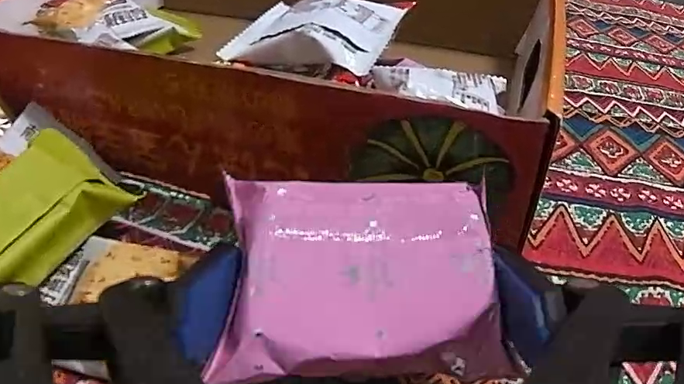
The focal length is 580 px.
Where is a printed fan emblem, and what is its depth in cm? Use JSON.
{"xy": [433, 156], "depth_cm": 19.7}
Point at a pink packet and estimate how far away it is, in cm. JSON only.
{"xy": [363, 280], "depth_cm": 12.5}
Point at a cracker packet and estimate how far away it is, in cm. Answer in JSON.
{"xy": [84, 17], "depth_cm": 32.5}
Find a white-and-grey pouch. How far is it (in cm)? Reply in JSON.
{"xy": [321, 32], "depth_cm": 26.5}
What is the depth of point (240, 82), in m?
0.205
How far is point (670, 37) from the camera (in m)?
0.476
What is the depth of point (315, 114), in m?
0.203
